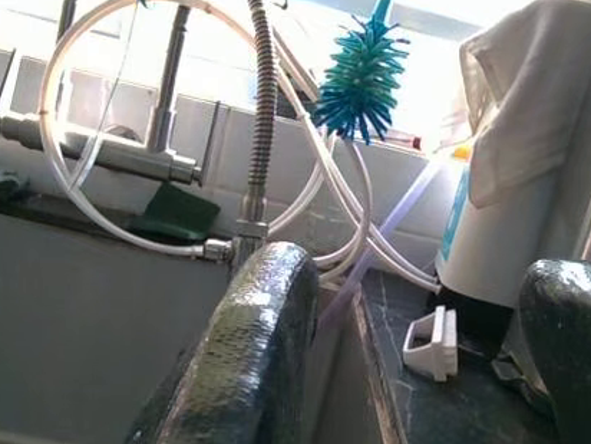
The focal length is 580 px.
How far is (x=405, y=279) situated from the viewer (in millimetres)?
549

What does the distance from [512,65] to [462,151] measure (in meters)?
0.124

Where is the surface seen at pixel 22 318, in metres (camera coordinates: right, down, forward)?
(-0.257, 0.091, 0.547)

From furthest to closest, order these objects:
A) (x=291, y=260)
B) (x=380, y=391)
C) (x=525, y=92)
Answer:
(x=525, y=92)
(x=380, y=391)
(x=291, y=260)

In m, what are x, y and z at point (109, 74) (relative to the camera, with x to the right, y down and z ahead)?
(-0.172, -0.137, 0.547)

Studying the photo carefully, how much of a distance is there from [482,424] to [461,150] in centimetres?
30.4

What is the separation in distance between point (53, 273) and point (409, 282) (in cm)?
33.2

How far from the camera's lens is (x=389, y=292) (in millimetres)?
505

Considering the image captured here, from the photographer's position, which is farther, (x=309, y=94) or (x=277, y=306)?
(x=309, y=94)

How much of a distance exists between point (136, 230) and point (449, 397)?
0.321 metres

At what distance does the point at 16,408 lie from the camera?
1.855ft

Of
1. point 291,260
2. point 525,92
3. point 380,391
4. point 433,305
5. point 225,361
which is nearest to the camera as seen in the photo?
point 225,361

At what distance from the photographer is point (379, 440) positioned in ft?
0.939

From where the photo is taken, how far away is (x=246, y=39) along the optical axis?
1.668ft

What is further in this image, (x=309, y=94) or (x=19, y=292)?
(x=19, y=292)

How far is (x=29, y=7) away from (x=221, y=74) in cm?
21.2

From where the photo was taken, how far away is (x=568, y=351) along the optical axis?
0.260 feet

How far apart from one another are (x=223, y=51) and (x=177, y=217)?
16.6cm

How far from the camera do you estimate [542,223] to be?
1.362 ft

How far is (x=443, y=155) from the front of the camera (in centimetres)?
54.6

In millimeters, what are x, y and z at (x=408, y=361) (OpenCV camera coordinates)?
(72, 90, 360)

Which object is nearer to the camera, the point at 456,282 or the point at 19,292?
the point at 456,282

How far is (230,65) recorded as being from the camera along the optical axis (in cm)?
57.5
